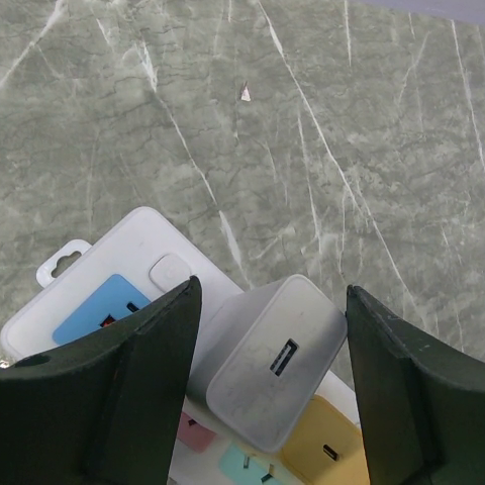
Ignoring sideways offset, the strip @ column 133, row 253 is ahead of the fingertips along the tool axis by 0.9 inches.
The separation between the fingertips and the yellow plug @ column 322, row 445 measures 2.4 inches.
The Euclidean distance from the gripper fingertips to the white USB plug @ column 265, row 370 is 1.3 inches.
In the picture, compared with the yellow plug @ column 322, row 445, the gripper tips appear higher.
